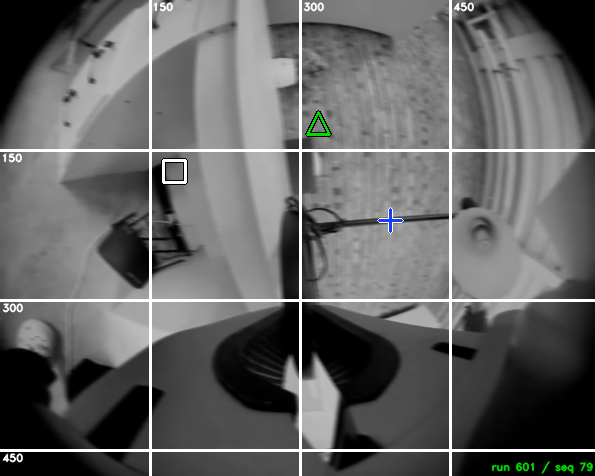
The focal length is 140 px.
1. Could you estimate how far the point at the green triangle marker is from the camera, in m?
0.518 metres
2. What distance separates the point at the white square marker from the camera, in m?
0.495 metres
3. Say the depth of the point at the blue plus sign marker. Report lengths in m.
0.205 metres
